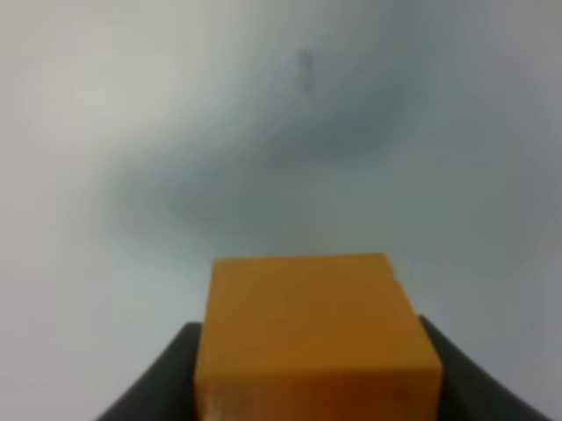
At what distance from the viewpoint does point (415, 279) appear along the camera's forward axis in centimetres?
17.0

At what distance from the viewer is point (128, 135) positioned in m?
0.15

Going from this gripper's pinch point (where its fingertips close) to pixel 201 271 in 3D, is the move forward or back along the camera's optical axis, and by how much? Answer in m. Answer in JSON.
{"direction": "forward", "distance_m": 0.041}

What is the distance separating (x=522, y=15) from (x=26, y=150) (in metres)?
0.14

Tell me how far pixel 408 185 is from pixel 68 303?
0.352 ft

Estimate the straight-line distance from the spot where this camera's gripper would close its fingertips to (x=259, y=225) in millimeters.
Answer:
47

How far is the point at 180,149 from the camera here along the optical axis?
0.15 meters

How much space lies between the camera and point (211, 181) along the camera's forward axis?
15.2 cm

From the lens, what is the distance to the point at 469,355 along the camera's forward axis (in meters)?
0.18

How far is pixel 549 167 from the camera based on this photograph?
0.16m

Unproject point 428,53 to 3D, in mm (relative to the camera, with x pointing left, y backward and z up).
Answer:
(-39, -145, 42)

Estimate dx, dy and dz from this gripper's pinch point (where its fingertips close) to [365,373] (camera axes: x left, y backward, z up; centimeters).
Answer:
(-1.2, 2.3, 0.1)

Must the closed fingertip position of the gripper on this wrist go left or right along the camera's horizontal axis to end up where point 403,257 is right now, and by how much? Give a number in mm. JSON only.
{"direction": "right", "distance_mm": 35}

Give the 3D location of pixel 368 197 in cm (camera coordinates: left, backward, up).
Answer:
(-2.5, -15.8, 0.4)

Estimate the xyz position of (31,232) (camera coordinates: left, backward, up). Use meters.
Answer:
(0.071, -0.152, -0.006)

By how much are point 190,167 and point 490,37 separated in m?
0.09

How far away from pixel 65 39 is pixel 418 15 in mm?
91

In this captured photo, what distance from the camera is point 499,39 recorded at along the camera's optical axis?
5.71 inches

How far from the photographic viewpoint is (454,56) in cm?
14.6

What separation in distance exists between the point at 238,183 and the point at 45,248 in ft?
0.19

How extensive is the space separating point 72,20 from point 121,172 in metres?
0.04

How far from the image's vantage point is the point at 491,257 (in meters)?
0.17
